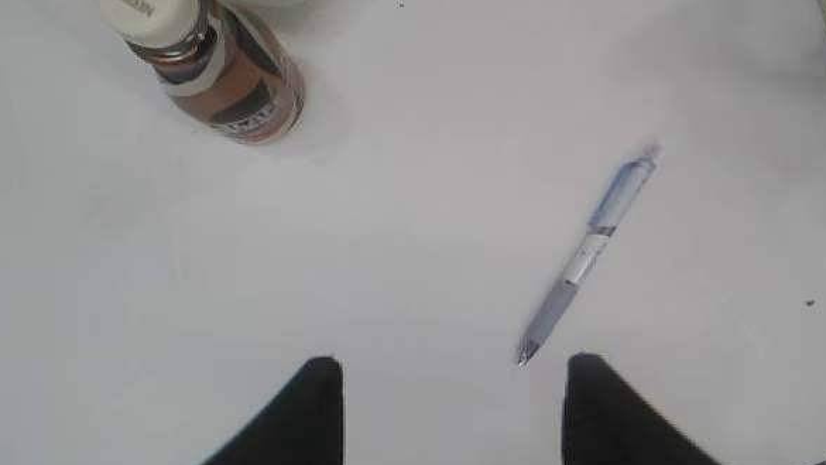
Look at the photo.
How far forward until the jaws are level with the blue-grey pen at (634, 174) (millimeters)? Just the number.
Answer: 282
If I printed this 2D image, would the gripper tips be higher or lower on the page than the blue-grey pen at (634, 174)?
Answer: lower
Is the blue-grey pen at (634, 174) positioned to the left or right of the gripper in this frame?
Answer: right
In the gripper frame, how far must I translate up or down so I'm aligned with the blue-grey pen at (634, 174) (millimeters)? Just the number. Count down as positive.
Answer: 44
